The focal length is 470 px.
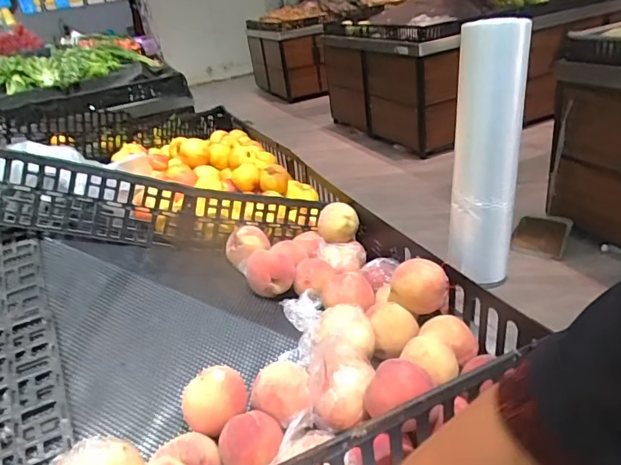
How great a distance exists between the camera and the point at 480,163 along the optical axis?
651 millimetres

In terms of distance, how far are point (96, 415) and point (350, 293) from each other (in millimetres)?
363

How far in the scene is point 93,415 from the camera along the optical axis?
0.572 meters

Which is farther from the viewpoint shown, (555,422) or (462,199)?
(462,199)

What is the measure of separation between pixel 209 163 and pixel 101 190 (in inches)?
17.81

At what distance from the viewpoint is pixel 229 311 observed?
2.224ft

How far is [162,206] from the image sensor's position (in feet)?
2.554

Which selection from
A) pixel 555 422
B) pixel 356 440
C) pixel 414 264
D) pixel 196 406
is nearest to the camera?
pixel 555 422

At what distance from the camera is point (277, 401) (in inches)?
20.83

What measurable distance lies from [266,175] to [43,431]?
649 millimetres

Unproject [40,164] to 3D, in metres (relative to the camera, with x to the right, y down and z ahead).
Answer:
(-0.397, -0.101, 0.695)

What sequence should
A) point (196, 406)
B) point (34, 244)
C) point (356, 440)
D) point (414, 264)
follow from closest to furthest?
point (356, 440), point (196, 406), point (414, 264), point (34, 244)

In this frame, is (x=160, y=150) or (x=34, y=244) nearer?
(x=34, y=244)

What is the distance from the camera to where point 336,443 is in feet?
1.397

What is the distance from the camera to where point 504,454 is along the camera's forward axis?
30.0 centimetres

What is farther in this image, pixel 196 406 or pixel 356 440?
pixel 196 406

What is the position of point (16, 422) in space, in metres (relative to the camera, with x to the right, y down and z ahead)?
(-0.345, 0.223, 0.555)

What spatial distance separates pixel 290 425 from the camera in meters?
0.517

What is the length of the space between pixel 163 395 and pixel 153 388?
0.66 inches

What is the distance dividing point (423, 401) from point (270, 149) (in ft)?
3.062

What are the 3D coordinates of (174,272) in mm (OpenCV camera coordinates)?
(-210, 61, 731)

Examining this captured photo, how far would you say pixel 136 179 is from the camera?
74.6 centimetres

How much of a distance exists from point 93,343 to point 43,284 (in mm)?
132
